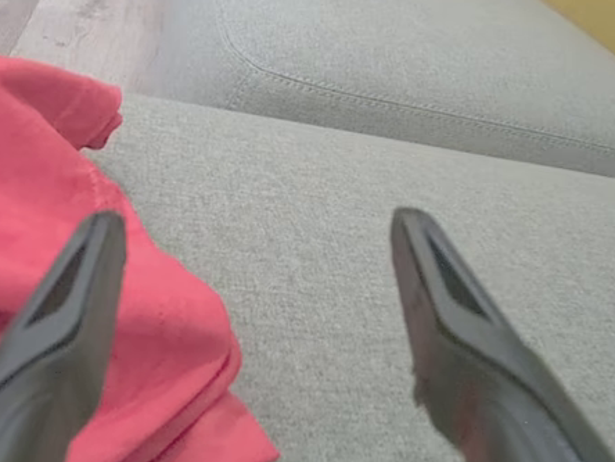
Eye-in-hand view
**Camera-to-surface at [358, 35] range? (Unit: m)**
0.605 meters.

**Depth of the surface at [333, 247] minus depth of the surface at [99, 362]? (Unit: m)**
0.185 meters.

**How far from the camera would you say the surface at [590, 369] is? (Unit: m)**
0.251 meters.

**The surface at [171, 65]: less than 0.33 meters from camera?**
No.

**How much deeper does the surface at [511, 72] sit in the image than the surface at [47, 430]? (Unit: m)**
0.572 meters.

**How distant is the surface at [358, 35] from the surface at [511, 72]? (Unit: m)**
0.153 meters.

